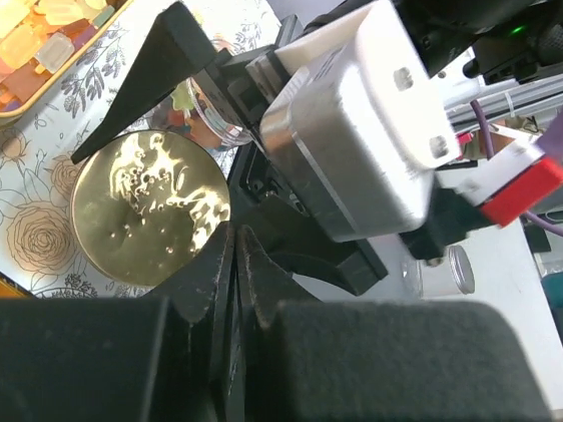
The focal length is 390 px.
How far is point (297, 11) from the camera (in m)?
0.640
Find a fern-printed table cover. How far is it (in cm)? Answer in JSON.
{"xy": [0, 200], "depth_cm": 20.2}
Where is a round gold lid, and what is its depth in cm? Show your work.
Position in the image: (149, 200)
Opposite edges: (90, 259), (200, 148)
Size in the image = sqrt((200 - 90)^2 + (259 - 148)^2) = 156 px
Actual size: about 7.8 cm
Depth = focal length * actual size / size in the image = 390 * 7.8 / 156 = 19.5 cm
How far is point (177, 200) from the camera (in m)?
0.201
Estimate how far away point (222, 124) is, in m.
0.295
